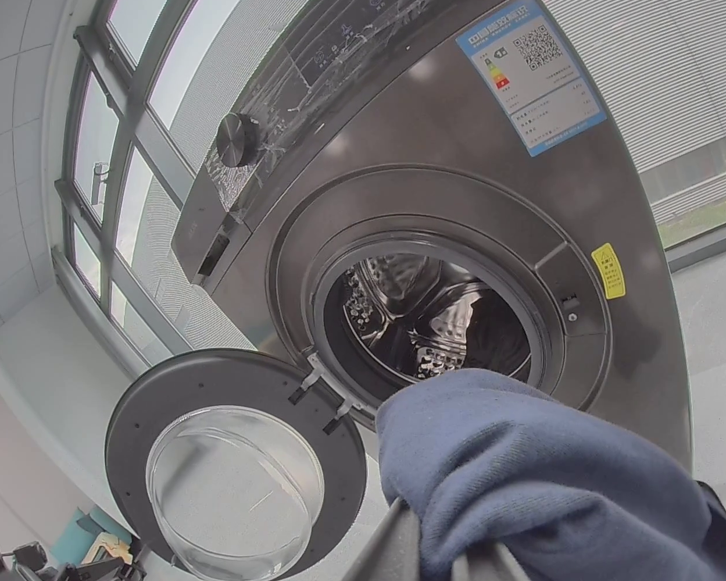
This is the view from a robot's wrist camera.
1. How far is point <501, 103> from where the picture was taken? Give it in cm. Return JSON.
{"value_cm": 20.0}
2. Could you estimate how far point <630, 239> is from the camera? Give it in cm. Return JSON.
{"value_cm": 19.2}
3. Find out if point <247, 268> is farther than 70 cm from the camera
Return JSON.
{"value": false}
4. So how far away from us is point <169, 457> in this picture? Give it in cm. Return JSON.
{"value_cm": 40.1}
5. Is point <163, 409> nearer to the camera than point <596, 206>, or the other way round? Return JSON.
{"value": "point <596, 206>"}
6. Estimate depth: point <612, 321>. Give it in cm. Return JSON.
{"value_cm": 23.0}
